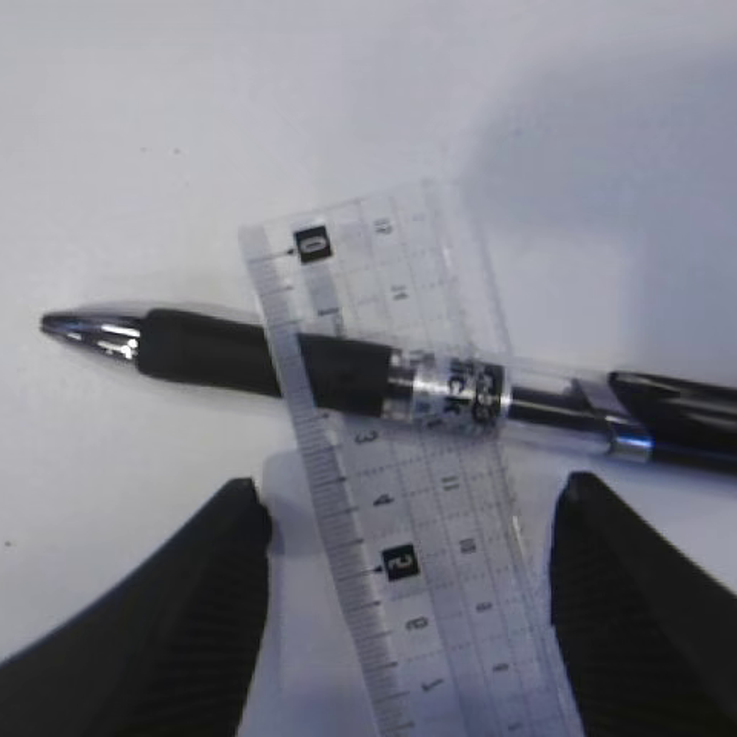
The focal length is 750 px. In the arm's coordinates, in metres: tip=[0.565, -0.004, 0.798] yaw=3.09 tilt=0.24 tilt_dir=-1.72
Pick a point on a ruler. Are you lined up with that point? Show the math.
Ruler: pixel (418, 522)
Spot straight below the gripper: (405, 489)
Gap right in the image ~ 0.001 m
Gap up in the image ~ -0.006 m
Image right, in the arm's axes = (cos(yaw), sin(yaw)) = (cos(3.09), sin(3.09)) = (-0.999, 0.052)
Image up, in the arm's axes = (-sin(yaw), cos(yaw)) = (-0.052, -0.999)
Move = gap right * image right + gap up * image up = 0.001 * (-0.999, 0.052) + (-0.006) * (-0.052, -0.999) = (-0.001, 0.006) m
Goal = tip + move = (0.565, -0.004) + (-0.001, 0.006) = (0.564, 0.002) m
Length of the move = sqrt((-0.001)**2 + 0.006**2) = 0.006 m
Lined up (within 0.02 m)? 0.006 < 0.02, so yes
